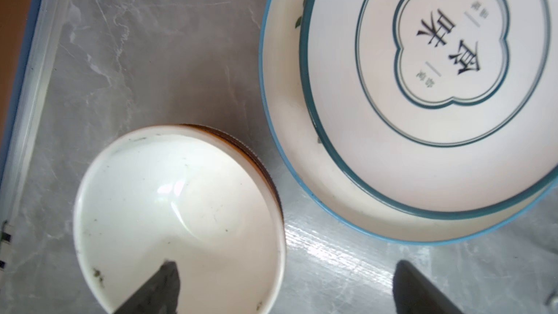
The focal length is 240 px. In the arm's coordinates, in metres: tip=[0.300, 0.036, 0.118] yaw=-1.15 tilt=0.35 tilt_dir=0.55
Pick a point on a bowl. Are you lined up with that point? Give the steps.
Bowl: at (181, 223)
Spot straight below the gripper: (291, 185)
Offset right in the picture ≈ -0.081 m
Offset up in the picture ≈ -0.020 m
Picture right, in the arm's axes = (cos(yaw), sin(yaw)) = (cos(-1.15), sin(-1.15)) = (0.408, -0.913)
Picture up, in the arm's axes = (-sin(yaw), cos(yaw)) = (0.913, 0.408)
Move = offset right * picture right + offset up * picture up = -0.081 * (0.408, -0.913) + (-0.020) * (0.913, 0.408) = (-0.051, 0.066) m
New position = tip + move = (0.300, 0.036) + (-0.051, 0.066) = (0.249, 0.102) m
Length of the move = sqrt((-0.051)^2 + 0.066^2) = 0.083 m
Lined up (within 0.02 m)? 0.083 >= 0.02, so no
